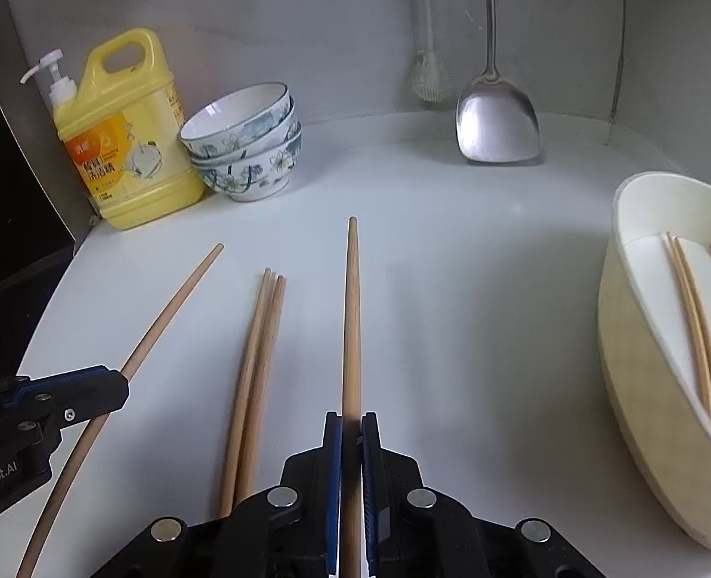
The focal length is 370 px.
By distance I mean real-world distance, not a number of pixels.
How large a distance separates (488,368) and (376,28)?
0.367 m

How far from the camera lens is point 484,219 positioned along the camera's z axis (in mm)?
301

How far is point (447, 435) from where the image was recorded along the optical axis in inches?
6.92

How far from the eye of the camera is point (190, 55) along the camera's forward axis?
326 mm

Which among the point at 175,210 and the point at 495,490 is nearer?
the point at 495,490

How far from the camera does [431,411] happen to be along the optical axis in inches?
7.34

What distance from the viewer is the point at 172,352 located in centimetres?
23.8

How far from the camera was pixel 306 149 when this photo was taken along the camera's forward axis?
0.422 metres

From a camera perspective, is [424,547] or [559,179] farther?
[559,179]

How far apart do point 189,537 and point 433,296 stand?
21.2 cm

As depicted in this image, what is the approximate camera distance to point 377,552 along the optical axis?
5.9 centimetres

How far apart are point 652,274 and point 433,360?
180 mm

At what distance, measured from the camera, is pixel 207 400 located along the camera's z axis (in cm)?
20.7

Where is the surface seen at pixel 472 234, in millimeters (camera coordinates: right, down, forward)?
(95, -46, 288)

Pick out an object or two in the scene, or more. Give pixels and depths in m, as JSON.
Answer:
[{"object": "metal spatula", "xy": [496, 120], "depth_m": 0.329}, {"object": "cream oval tray", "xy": [639, 389], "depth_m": 0.125}]

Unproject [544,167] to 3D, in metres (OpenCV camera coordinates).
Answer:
(0.213, -0.144, 0.363)

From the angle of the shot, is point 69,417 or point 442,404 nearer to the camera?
point 69,417

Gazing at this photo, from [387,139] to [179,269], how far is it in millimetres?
281
